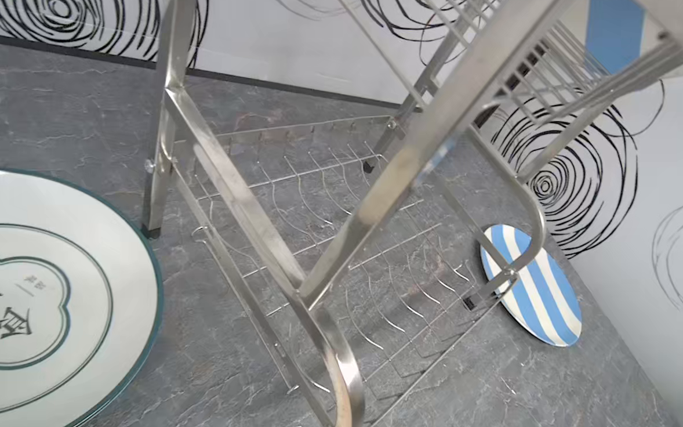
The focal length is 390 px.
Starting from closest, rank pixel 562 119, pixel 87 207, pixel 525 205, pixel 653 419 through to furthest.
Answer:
pixel 87 207 < pixel 525 205 < pixel 653 419 < pixel 562 119

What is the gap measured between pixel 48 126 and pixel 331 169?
0.297 metres

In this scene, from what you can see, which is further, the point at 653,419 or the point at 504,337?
the point at 653,419

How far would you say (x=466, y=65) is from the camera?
0.116m

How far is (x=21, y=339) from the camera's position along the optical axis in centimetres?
26.2

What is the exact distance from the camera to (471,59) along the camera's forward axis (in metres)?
0.115

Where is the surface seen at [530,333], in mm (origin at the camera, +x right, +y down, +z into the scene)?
(269, 160, 526)

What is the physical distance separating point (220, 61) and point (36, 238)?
0.345 m

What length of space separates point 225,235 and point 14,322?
17.1 cm

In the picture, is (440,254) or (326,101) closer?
(440,254)

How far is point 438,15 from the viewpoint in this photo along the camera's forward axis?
671mm

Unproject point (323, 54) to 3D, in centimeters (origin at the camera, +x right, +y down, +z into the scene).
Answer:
(-2.6, -22.6, 63.4)

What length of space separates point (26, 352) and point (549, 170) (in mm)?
854

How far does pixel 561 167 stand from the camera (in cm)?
77.9

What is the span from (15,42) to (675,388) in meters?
1.023

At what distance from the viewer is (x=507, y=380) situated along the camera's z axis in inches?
17.74

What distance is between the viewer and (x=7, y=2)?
1.420 ft

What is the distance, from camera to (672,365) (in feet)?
2.039

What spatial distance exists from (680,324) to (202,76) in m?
0.830

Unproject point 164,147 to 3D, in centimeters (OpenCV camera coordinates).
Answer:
(-12.6, -4.2, 29.2)

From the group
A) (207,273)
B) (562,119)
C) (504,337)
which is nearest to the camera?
(207,273)

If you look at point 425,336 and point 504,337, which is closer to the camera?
point 425,336

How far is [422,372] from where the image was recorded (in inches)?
15.74
